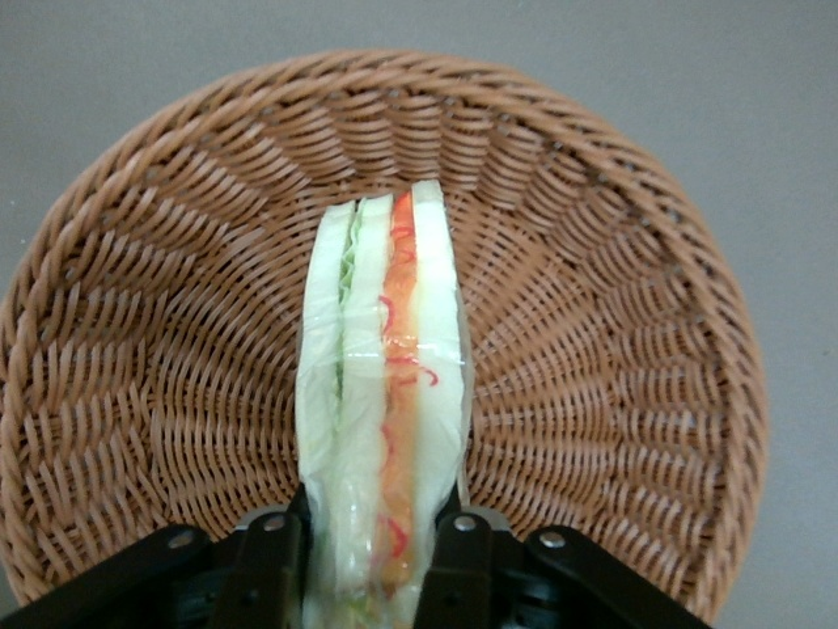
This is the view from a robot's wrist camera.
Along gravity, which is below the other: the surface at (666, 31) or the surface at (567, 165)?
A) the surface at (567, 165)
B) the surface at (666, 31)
B
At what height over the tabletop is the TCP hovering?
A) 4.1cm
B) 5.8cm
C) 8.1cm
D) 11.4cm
C
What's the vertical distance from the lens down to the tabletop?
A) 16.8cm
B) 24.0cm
B
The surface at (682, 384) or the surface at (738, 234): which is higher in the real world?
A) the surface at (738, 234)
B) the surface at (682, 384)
B
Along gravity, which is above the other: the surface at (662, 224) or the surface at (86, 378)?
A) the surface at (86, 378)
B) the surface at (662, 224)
B
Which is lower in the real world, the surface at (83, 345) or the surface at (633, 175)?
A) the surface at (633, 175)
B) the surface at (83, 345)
B
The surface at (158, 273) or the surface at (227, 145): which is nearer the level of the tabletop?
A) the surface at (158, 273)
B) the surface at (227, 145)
A
